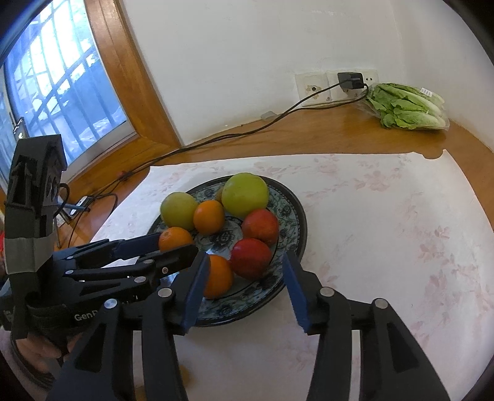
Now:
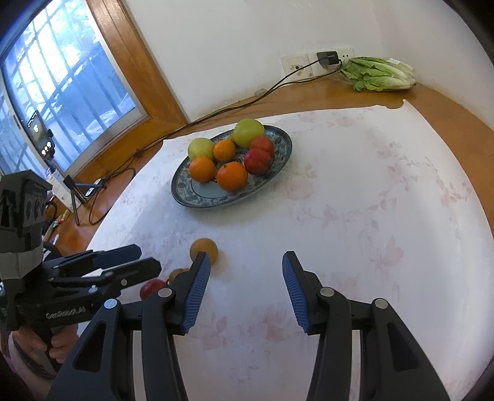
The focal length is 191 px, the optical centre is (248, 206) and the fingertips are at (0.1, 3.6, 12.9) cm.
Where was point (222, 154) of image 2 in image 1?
[204, 225]
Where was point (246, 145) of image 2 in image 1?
[240, 215]
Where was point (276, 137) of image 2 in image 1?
[284, 204]
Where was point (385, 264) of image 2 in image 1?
out of view
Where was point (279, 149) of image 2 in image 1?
[287, 227]
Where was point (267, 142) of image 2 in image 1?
[269, 224]
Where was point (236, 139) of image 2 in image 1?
[226, 205]
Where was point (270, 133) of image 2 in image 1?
[276, 193]
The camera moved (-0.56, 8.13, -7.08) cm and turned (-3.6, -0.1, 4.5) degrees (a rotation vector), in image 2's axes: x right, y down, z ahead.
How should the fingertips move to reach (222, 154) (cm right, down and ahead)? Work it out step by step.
In image 1: (204, 225)
Lens distortion: small
Corrected for the turn = (204, 225) rotated by (3.6, 0.1, -4.5) degrees = (206, 216)
Parallax in y = 216 - 154 = 62 px
Pixels from centre = 216 - 206 = 10 px
Depth = (focal length * move down - pixels from centre * move ahead) / parallax = (191 * 8.13 - 10 * (-7.08)) / 62 = (1552.83 - (-70.8)) / 62 = 1623.63 / 62 = 26.2 cm
Right of the camera: about -3.6 cm
Down from the camera: about -7.3 cm
From the fingertips = (right, down, depth) - fingertips = (-3.6, -7.3, 26.2) - (0.1, 3.6, 12.9) = (-3.7, -10.9, 13.3) cm
Would the fingertips close on that exact spot? no
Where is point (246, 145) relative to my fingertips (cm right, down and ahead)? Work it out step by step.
In image 1: (240, 215)
Lens distortion: small
Corrected for the turn = (240, 215) rotated by (3.6, 0.1, -4.5) degrees = (241, 204)
Parallax in y = 204 - 145 = 59 px
Pixels from centre = 204 - 206 = -2 px
Depth = (focal length * move down - pixels from centre * move ahead) / parallax = (191 * 8.13 - (-2) * (-7.08)) / 59 = (1552.83 - 14.16) / 59 = 1538.67 / 59 = 26.1 cm
Right of the camera: about -0.3 cm
Down from the camera: about -8.7 cm
From the fingertips = (right, down, depth) - fingertips = (-0.3, -8.7, 26.1) - (0.1, 3.6, 12.9) = (-0.4, -12.3, 13.2) cm
Would the fingertips close on that exact spot? no
